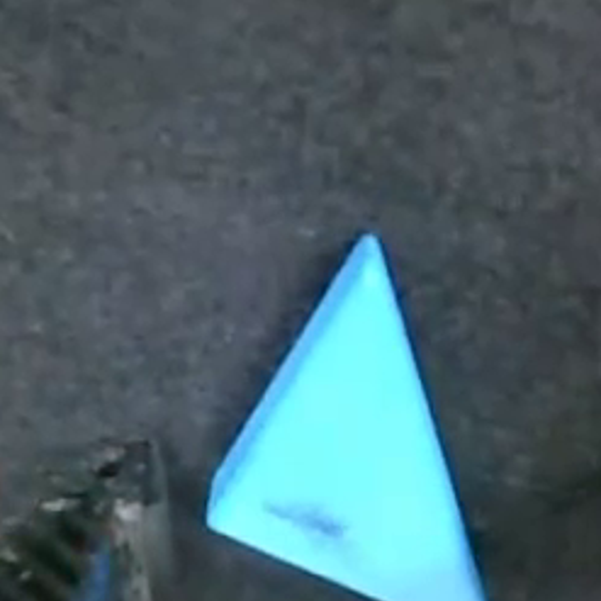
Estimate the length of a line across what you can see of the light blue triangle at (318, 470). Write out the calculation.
Actual size: about 2.7 cm
Edge pixels: (207, 504), (435, 435)
Size in pixels = sqrt((435 - 207)^2 + (504 - 435)^2) = 238 px
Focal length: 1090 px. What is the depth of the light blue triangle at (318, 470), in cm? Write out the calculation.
Depth = focal length * actual size / size in pixels = 1090 * 2.7 / 238 = 12.4 cm
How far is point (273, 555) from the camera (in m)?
0.126
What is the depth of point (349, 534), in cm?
11.8
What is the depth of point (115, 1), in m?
0.097
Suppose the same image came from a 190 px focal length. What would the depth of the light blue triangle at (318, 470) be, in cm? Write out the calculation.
Depth = focal length * actual size / size in pixels = 190 * 2.7 / 238 = 2.2 cm
